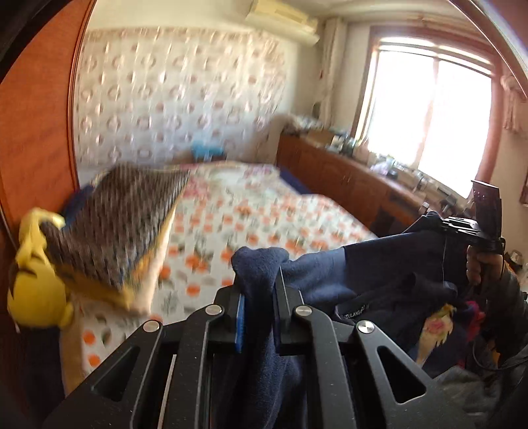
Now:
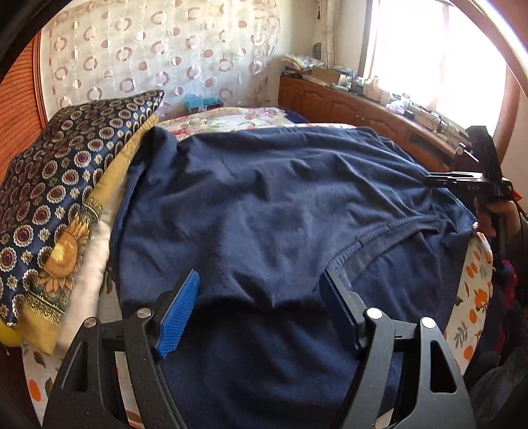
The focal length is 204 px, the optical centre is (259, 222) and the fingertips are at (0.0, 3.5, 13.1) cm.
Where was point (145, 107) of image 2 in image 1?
[180, 182]
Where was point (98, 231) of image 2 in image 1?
[157, 256]
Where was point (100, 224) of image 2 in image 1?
[157, 253]
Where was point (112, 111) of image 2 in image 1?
[163, 188]
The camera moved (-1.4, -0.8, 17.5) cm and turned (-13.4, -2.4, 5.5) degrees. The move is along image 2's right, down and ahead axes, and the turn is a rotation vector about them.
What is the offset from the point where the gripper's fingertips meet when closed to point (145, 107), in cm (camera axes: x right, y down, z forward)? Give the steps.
Same point in image 1: (180, 182)
Lens distortion: too large to triangulate
Depth by eye ≈ 18.5 cm
Right of the camera ≈ -13.5 cm
Down from the camera ≈ -13.6 cm
From the fingertips = (right, down, depth) − fingertips = (-13.5, -13.6, 18.5) − (0.0, 3.5, 13.1) = (-13.5, -17.1, 5.4) cm
If I closed now, would that point be between the fingertips? no
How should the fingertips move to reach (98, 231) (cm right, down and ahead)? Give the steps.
Same point in image 1: (157, 256)
Lens distortion: too large to triangulate
Depth by eye ≈ 13.4 cm
Right of the camera ≈ -13.7 cm
Down from the camera ≈ 0.8 cm
From the fingertips = (right, down, depth) − fingertips = (-13.7, 0.8, 13.4) − (0.0, 3.5, 13.1) = (-13.7, -2.7, 0.3) cm
If I closed now, would that point be between the fingertips? no
